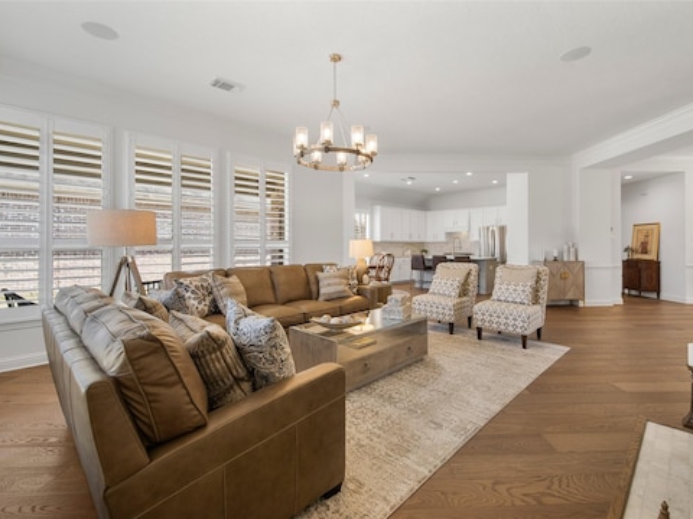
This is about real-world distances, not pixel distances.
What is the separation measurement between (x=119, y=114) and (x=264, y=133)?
177 centimetres

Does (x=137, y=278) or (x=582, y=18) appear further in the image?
(x=137, y=278)

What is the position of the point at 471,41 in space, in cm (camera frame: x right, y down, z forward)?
(100, -175, 284)

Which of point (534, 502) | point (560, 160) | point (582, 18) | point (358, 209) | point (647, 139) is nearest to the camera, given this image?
point (534, 502)

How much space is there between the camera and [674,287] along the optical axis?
645 centimetres

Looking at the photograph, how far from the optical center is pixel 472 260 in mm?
8490

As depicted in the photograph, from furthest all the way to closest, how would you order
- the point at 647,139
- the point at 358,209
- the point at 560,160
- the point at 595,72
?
1. the point at 358,209
2. the point at 560,160
3. the point at 647,139
4. the point at 595,72

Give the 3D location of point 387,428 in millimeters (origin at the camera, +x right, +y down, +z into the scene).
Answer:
(260, 1044, 2232)

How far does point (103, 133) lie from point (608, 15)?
4.69 meters

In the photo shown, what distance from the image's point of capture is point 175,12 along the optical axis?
2.68 meters

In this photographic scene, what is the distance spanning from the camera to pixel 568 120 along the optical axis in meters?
4.57

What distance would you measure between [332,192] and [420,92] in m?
2.56

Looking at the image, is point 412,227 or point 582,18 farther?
point 412,227

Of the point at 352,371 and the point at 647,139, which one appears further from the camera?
the point at 647,139

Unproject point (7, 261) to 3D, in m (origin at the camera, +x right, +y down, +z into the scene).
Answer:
(-3.03, 0.02, 3.55)

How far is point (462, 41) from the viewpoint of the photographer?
2847 mm

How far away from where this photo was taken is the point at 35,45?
3.27 meters

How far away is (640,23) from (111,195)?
501 centimetres

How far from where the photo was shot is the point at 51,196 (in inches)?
147

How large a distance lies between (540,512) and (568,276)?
222 inches

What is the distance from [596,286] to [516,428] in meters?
5.35

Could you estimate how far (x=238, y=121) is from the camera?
16.3 ft

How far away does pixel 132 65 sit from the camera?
3537 millimetres
